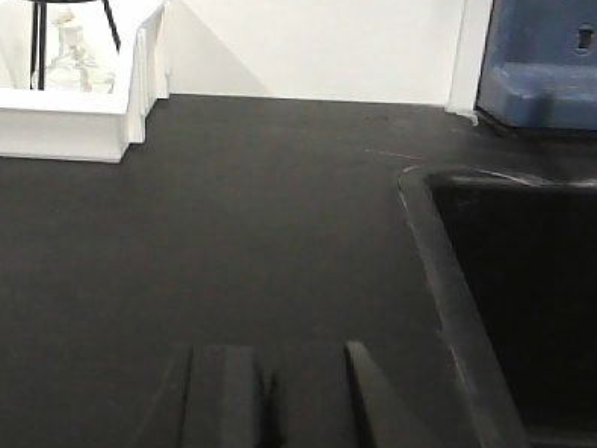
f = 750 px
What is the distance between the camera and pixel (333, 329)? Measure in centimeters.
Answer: Depth: 43.9 cm.
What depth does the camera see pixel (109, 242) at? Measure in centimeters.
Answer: 51.3 cm, roughly.
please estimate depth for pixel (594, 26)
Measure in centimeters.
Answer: The camera is 77.3 cm from pixel (594, 26).
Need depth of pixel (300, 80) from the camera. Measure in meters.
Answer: Maybe 0.829 m.
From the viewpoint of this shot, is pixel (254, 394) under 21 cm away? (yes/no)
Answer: Yes
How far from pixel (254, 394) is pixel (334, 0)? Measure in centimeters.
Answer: The distance is about 73.8 cm.
